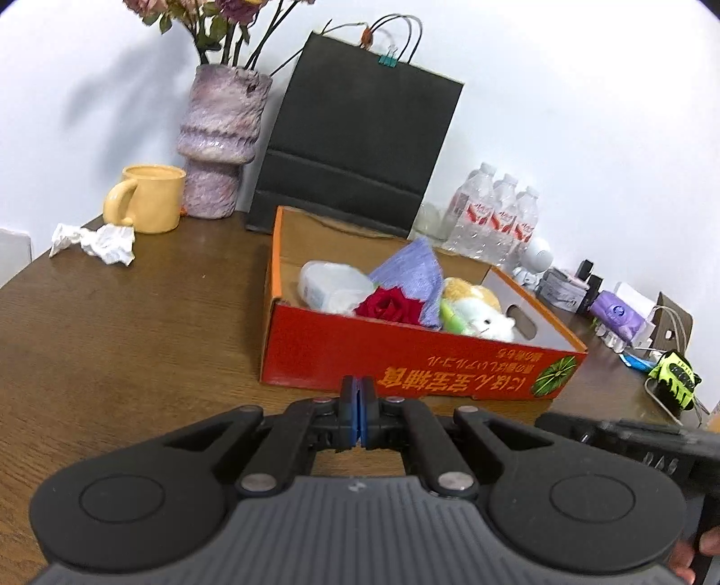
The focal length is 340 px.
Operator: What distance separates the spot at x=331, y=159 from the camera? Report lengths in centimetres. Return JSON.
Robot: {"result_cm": 47.0}
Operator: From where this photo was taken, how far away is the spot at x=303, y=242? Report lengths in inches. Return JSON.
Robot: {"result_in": 16.3}
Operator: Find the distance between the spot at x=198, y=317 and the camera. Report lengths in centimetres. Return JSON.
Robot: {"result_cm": 27.3}
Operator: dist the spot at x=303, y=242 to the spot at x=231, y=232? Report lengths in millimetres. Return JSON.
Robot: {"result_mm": 132}
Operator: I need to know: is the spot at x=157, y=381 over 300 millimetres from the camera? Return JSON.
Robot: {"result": false}
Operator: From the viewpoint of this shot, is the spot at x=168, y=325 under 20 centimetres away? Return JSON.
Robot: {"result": false}
